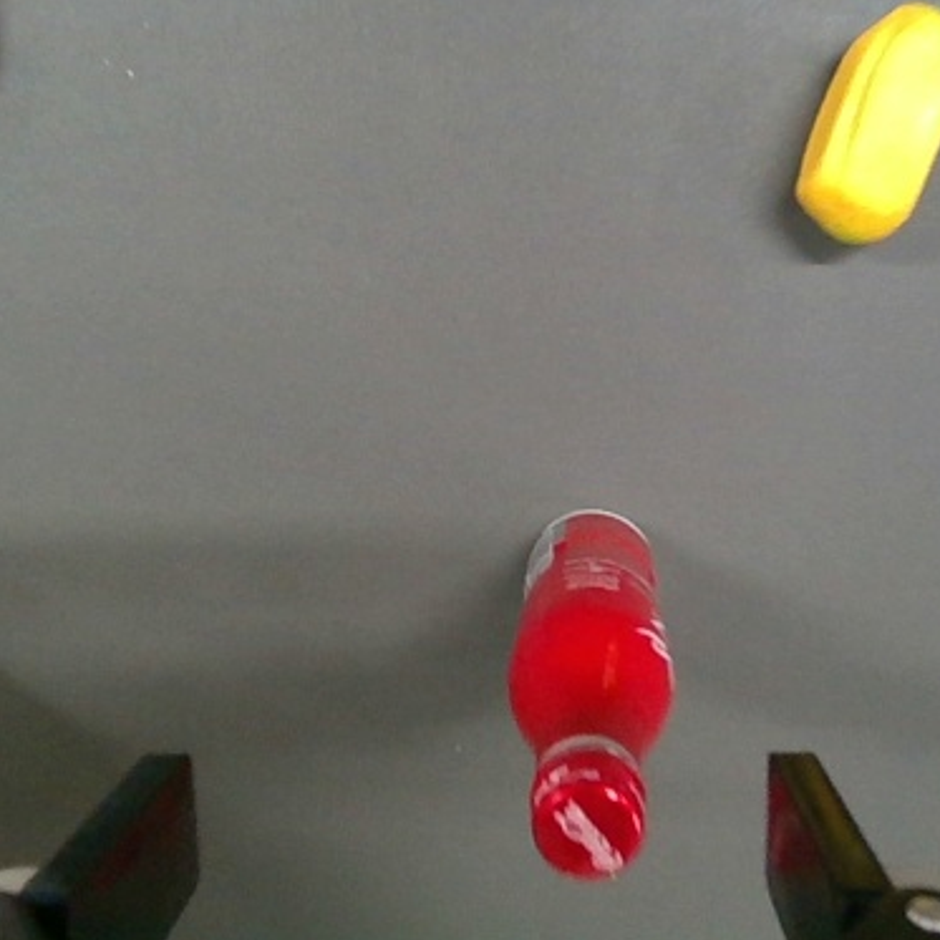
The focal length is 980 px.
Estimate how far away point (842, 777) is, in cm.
41.4
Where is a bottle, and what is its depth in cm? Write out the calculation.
Position in the image: (588, 676)
Edges: (510, 694), (671, 694)
Span in the image = 671 − 510 = 161 px
Physical span ≈ 4.4 cm
Distance = focal length × physical span / span in the image = 980 × 4.4 / 161 = 26.8 cm
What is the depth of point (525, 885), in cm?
42.9
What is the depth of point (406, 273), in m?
0.38
